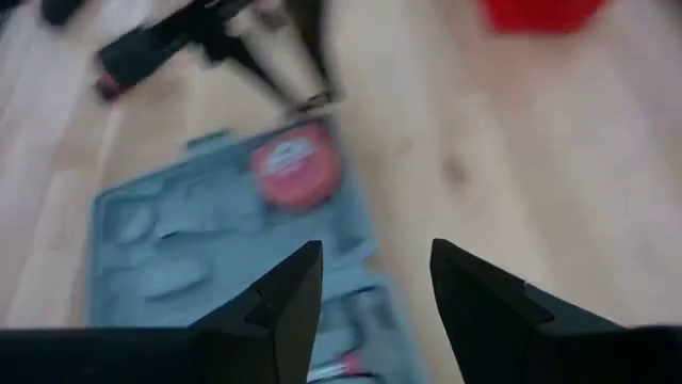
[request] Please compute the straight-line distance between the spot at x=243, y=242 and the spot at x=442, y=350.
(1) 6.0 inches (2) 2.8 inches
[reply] 1
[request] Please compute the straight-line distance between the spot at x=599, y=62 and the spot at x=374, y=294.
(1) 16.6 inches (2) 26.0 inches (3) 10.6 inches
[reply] 3
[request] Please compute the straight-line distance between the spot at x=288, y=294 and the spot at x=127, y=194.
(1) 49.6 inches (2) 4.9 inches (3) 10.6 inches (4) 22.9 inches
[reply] 3
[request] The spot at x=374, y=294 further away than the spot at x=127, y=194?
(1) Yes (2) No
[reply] 2
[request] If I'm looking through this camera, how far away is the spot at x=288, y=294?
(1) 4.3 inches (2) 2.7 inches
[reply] 2
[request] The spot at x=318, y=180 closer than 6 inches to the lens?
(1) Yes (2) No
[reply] 2
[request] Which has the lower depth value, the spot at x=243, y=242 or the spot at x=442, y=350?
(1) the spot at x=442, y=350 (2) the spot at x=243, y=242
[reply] 1
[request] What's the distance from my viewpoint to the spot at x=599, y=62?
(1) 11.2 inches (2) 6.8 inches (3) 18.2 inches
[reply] 1
